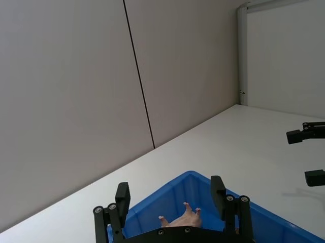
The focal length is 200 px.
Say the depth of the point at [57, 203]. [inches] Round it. Maybe 17 inches.
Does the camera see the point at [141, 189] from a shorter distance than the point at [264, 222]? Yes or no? No
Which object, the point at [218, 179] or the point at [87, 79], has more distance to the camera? The point at [87, 79], I'd say.
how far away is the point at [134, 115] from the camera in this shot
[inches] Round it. It's roughly 21 inches from the lens.
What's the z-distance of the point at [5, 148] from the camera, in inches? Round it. The camera is 14 inches from the point at [5, 148].
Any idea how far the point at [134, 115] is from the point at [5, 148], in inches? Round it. It comes to 11 inches.
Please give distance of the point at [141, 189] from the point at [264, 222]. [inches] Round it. Somewhere around 10 inches.
